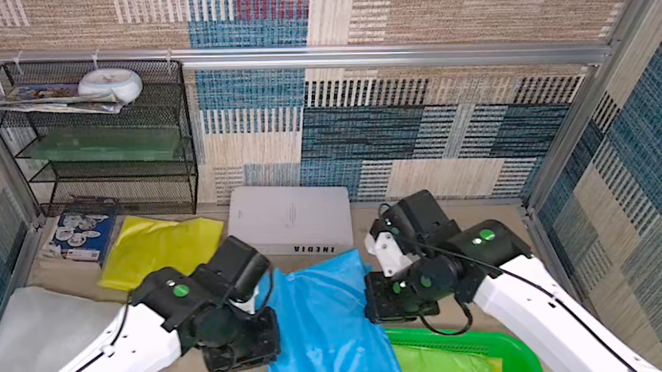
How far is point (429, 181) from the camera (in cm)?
122.9
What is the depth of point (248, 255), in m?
0.60
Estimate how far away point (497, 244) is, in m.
0.55
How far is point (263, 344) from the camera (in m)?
0.67
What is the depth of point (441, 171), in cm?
120.2
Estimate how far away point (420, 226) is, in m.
0.61
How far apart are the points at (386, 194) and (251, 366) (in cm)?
70.7
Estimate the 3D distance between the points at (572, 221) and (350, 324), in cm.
66.1
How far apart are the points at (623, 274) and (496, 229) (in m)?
0.59
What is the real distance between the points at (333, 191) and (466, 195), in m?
0.33
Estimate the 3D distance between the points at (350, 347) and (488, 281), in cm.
29.0
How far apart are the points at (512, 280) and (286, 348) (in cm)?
34.9
